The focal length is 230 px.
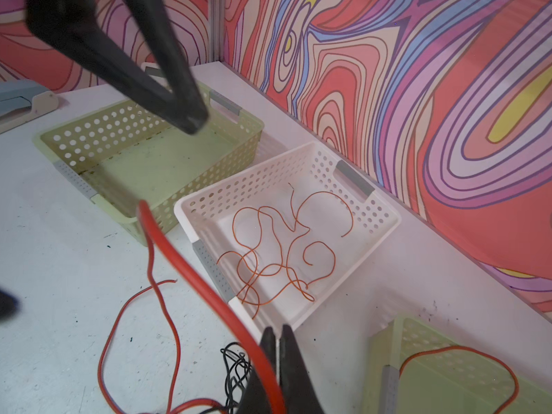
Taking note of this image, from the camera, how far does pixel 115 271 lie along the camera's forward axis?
32.2 cm

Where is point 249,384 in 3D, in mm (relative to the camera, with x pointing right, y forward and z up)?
(-8, 66, -47)

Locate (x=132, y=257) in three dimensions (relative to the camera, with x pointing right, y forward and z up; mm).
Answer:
(-210, 338, -69)

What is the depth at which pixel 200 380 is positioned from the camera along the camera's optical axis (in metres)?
0.274

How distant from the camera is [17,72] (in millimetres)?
485

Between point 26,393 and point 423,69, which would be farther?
point 423,69

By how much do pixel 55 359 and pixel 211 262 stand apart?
200 millimetres

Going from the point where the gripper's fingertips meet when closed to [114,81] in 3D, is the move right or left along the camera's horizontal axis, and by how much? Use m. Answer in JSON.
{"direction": "left", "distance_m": 0.066}

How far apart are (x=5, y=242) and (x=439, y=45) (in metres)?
0.730

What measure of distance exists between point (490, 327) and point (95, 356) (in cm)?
58.8

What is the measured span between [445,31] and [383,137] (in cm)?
19.5

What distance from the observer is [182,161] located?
1.508ft

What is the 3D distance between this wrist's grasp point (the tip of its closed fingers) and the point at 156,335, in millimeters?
266

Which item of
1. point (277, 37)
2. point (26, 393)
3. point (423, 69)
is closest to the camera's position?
point (26, 393)

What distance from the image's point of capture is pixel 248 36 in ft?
2.196

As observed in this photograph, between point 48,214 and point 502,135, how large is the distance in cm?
74.2

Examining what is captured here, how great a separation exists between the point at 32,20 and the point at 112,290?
0.305 m

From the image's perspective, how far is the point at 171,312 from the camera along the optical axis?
309 millimetres

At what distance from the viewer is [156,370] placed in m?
0.271

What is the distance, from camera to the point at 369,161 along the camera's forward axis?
0.577 m

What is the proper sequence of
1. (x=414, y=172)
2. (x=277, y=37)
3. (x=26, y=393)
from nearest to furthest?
(x=26, y=393)
(x=414, y=172)
(x=277, y=37)

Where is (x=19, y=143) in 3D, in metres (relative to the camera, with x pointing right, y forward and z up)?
(-0.459, 0.409, 0.107)

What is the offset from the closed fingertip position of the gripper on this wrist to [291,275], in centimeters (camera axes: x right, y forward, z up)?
(2.6, 27.5, -5.2)

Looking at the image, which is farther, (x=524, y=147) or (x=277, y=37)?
(x=277, y=37)

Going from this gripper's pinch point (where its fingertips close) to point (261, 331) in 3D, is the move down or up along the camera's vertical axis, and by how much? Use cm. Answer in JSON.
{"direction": "down", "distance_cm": 10.8}

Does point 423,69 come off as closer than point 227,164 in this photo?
No

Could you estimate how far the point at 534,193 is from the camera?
398 millimetres
